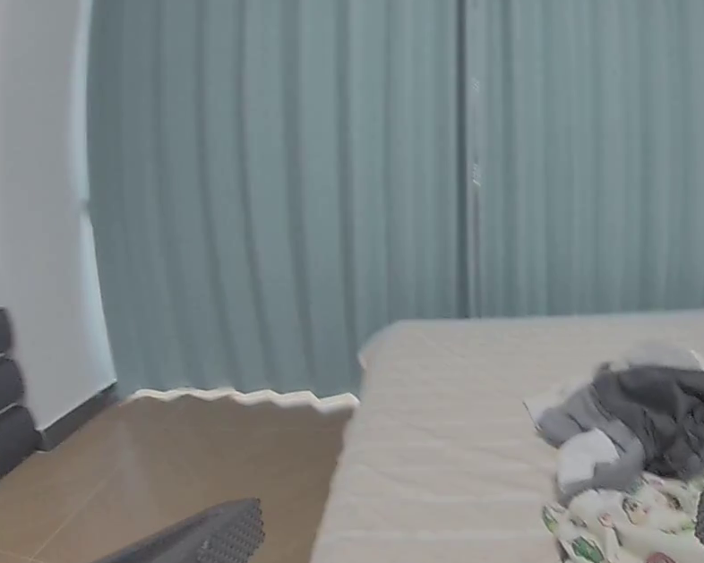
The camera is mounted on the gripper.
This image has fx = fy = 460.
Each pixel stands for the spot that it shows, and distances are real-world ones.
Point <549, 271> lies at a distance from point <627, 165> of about 0.5 m.
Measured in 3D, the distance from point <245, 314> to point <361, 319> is 0.5 m.
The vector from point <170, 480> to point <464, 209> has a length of 1.4 m.
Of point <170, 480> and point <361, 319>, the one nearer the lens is point <170, 480>.
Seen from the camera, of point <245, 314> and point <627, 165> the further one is point <245, 314>.
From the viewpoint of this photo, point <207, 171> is 1.8 m away.
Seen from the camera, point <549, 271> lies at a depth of 1.7 m.
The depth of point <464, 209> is 1.7 m.
